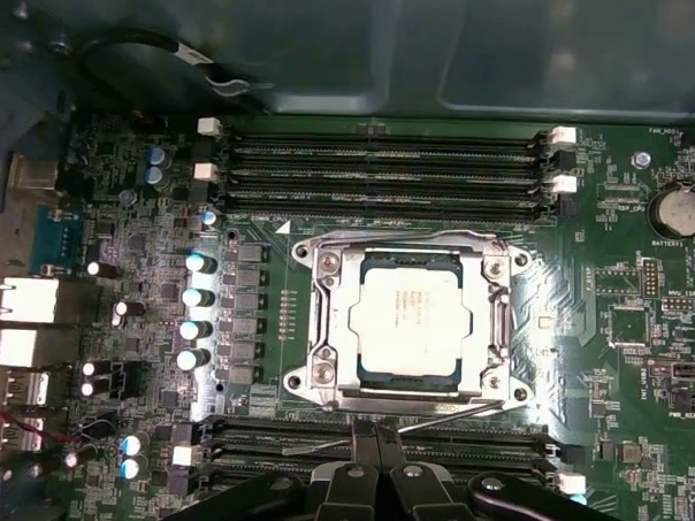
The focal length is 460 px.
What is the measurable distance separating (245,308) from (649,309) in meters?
0.171

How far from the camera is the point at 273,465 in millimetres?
186

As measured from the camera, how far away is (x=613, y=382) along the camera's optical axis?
0.187 m

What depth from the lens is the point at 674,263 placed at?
192 mm

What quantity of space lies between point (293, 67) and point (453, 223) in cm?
9.2

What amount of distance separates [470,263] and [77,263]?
17.3 centimetres

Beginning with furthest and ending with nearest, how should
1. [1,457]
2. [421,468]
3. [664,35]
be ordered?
[1,457], [664,35], [421,468]

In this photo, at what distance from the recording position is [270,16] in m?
0.147

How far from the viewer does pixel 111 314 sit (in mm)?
200

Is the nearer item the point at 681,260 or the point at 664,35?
the point at 664,35

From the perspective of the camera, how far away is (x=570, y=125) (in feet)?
0.660

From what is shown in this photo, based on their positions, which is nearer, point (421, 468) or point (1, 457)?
point (421, 468)

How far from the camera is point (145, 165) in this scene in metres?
0.209

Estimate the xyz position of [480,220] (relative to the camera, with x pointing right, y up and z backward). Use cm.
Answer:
(5.7, 1.7, -19.6)

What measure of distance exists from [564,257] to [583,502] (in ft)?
0.318

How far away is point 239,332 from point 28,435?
9.3 cm

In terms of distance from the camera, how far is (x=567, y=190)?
0.587ft

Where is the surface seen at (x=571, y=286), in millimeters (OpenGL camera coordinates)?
(95, -11, -193)

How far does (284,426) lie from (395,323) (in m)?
0.062

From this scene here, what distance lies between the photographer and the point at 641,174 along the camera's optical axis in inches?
7.77

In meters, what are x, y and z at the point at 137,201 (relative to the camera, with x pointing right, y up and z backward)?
(-0.096, 0.027, -0.207)

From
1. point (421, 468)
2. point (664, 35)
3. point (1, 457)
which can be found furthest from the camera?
point (1, 457)
